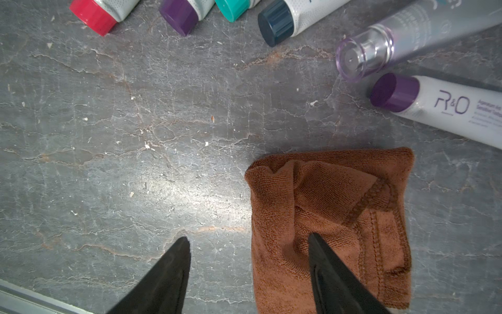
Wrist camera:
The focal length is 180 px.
* **forward gap from fingertips along the gripper's axis to the tube at (431, 98):** 7.9 cm
* **wrist-cam TCP alignment to the brown cloth at (333, 194):** 6.6 cm right, 0.0 cm up
* **finger alignment to the tube at (431, 98):** 14.2 cm right, 6.3 cm up
* **fingertip plane to the brown cloth at (333, 194):** 4.8 cm
